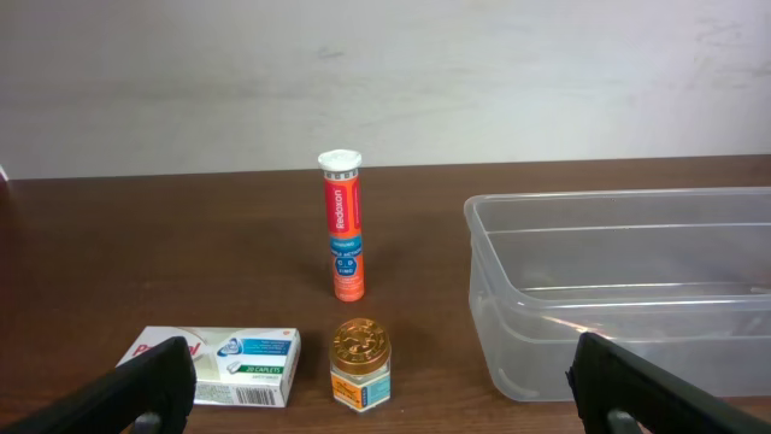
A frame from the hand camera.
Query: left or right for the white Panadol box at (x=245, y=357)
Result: left
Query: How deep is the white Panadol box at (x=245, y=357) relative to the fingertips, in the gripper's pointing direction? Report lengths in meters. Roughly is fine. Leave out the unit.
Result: 0.13
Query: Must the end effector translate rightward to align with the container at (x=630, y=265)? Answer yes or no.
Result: yes
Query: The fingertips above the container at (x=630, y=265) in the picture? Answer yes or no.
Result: no
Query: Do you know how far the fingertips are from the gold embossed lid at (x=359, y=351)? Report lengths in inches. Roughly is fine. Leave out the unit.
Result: 6
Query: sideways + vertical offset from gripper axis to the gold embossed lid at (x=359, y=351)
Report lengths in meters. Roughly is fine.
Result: left 0.02, down 0.11
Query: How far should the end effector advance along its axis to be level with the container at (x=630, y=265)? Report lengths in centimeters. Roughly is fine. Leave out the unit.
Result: 23
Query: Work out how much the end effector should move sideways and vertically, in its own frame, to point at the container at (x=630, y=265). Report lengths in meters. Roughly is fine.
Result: right 0.22, down 0.12
